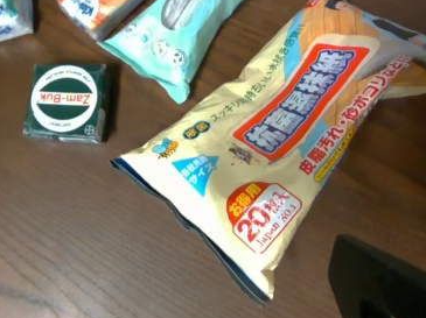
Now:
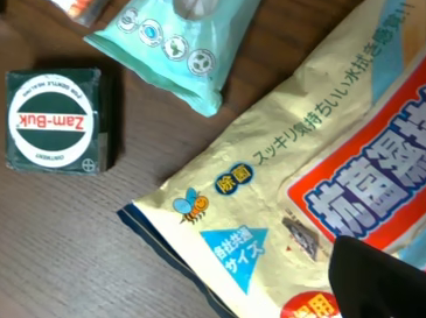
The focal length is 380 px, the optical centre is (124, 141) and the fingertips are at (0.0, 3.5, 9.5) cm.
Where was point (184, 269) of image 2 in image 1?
[158, 196]
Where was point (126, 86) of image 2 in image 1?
[122, 85]
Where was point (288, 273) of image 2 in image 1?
[232, 176]
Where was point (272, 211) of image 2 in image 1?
[222, 146]
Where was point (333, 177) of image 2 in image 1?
[261, 121]
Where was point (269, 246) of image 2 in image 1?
[219, 165]
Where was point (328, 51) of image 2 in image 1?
[259, 56]
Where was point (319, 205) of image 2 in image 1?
[253, 137]
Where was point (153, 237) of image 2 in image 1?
[135, 175]
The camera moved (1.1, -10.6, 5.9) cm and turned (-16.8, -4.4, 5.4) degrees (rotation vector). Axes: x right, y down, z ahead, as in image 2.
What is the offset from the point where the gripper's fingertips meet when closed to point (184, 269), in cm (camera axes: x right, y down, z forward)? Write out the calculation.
In image 1: (158, 196)
Lens distortion: small
Without the rotation = (158, 196) rotated by (16.8, 4.4, -5.4) degrees = (188, 79)
Shift in y = 79 - 269 = -190 px
Pixels from centre = 79 - 141 = -62 px
Depth = (focal length * move down - pixels from centre * move ahead) / shift = (380 * (-10.6) - (-62) * 5.9) / (-190) = (-4028 - (-365.8)) / (-190) = -3662.2 / (-190) = 19.3 cm
Right of the camera = (x - centre x) * depth / focal length = (184 - 124) * 19.3 / 380 = 3.0 cm
Down from the camera = (y - centre y) * depth / focal length = (269 - 141) * 19.3 / 380 = 6.5 cm
From the fingertips = (right, down, depth) - fingertips = (3.0, 6.5, 19.3) - (0.0, 3.5, 9.5) = (3.0, 3.0, 9.8) cm
Between the fingers? no
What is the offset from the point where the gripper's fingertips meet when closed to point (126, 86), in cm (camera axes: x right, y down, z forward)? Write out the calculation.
In image 1: (122, 85)
Lens distortion: small
Without the rotation = (122, 85) rotated by (16.8, 4.4, -5.4) degrees = (141, -39)
Shift in y = -39 - 86 = -125 px
Pixels from centre = -39 - 141 = -180 px
Depth = (focal length * move down - pixels from centre * move ahead) / shift = (380 * (-10.6) - (-180) * 5.9) / (-125) = (-4028 - (-1062)) / (-125) = -2966 / (-125) = 23.7 cm
Right of the camera = (x - centre x) * depth / focal length = (126 - 124) * 23.7 / 380 = 0.1 cm
Down from the camera = (y - centre y) * depth / focal length = (86 - 141) * 23.7 / 380 = -3.4 cm
From the fingertips = (right, down, depth) - fingertips = (0.1, -3.4, 23.7) - (0.0, 3.5, 9.5) = (0.1, -6.9, 14.2) cm
Between the fingers? no
